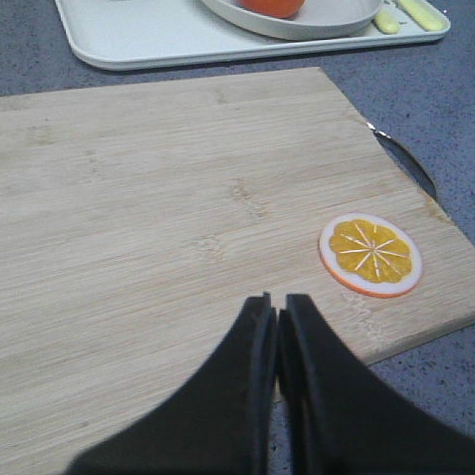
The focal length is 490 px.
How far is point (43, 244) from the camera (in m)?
0.246
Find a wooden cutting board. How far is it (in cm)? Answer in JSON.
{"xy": [127, 210], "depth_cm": 27.0}
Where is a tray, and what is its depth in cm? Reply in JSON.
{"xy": [144, 32], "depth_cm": 42.6}
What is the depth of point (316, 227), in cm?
28.4
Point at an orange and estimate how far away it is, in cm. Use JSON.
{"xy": [368, 253], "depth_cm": 27.0}
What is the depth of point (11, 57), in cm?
37.5
